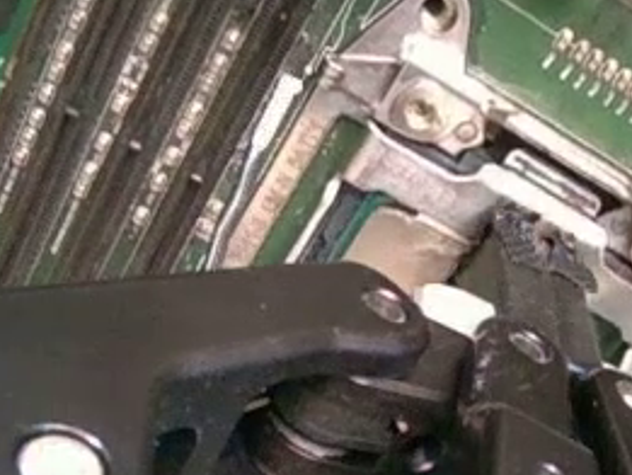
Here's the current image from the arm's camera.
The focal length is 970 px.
> Estimate, in the real 3D scene, the distance from the spot at <439, 90> to the spot at <376, 459>.
[1] 1.6 inches
[2] 1.2 inches
[3] 2.3 inches
3
> the depth at the spot at <533, 144>?
[1] 5.7 inches
[2] 3.2 inches
1
> Is the spot at <376, 459> further away from the camera than the spot at <541, 270>?
[1] No
[2] Yes
1
> Could you estimate how far the spot at <177, 393> is from the camera?
[1] 1.6 inches
[2] 2.3 inches
[3] 3.4 inches
[4] 1.1 inches
3
